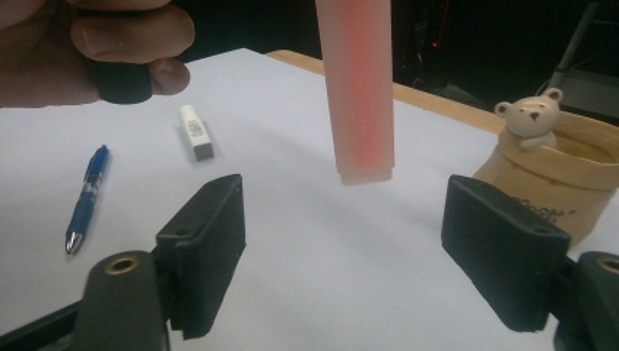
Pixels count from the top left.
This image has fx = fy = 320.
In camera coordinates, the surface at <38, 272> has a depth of 21.6 centimetres.
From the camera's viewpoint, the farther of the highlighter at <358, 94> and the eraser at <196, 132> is the eraser.
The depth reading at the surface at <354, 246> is 23.4 centimetres.
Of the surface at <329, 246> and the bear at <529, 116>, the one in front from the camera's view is the bear at <529, 116>.
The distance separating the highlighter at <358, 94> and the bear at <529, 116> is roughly 13.5 centimetres.
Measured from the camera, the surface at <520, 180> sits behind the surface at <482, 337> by 3.3 centimetres.
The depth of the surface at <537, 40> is 143.9 centimetres.
